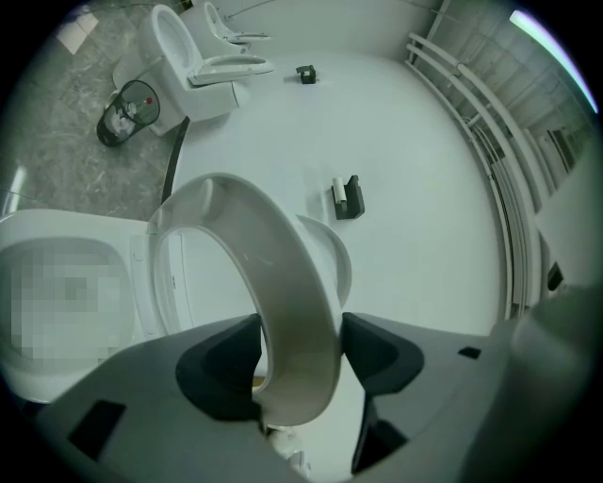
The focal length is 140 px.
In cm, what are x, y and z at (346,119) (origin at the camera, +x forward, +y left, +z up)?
(72.5, -28.5, 80.5)

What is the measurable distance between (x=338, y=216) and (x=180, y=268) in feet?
2.097

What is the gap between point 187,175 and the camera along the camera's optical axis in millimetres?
689

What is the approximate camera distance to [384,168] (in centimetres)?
68.2

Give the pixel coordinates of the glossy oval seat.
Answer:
[284,284]

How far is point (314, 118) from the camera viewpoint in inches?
28.58

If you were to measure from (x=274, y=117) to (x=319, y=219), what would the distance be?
74.8cm

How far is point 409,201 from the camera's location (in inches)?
26.01

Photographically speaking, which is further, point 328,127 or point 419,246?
point 328,127

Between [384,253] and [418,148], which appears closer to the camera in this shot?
[384,253]

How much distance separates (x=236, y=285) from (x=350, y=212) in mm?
553

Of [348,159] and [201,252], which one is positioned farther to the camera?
[348,159]

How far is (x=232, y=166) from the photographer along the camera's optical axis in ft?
2.257

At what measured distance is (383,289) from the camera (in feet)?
2.012

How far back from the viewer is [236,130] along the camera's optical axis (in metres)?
0.719

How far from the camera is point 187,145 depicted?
0.716m

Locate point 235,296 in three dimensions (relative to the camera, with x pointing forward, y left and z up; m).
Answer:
(0.380, 0.195, -0.153)

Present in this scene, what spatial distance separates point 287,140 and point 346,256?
72.3 centimetres
